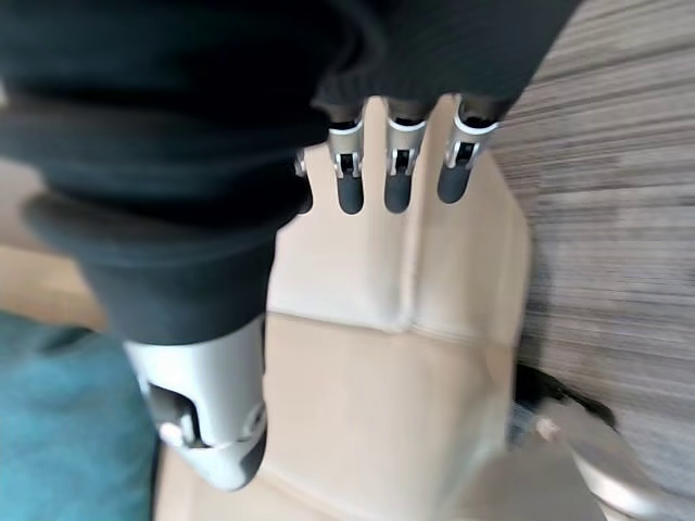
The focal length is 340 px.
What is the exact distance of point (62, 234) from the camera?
0.188 ft

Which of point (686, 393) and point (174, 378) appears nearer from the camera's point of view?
point (174, 378)

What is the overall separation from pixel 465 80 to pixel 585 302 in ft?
2.06

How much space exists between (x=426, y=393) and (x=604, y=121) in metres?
0.59

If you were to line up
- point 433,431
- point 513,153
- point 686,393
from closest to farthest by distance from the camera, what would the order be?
point 433,431 < point 686,393 < point 513,153

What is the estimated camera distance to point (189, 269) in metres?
0.06

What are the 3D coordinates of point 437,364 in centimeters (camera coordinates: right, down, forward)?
(10.6, 8.8, 34.6)

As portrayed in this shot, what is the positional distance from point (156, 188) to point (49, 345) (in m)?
0.57

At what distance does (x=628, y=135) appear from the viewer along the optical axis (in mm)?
563

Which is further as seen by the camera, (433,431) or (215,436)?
(433,431)

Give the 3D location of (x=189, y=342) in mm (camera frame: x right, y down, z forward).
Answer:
(-32, 15, 77)

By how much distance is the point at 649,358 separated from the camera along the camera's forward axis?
502mm

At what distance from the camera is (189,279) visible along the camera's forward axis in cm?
6.5

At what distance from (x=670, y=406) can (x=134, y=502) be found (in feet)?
2.50

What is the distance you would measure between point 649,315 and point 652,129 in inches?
11.72

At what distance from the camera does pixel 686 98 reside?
522 mm

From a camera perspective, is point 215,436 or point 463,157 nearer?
point 215,436

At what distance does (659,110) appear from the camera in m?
0.54

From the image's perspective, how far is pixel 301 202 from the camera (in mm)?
77

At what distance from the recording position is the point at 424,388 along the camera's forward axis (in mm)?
339

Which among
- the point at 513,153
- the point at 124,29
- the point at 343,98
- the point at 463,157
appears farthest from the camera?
the point at 513,153

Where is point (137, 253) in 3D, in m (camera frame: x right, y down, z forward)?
(-0.034, -0.004, 0.059)

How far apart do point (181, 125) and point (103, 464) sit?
0.57 metres
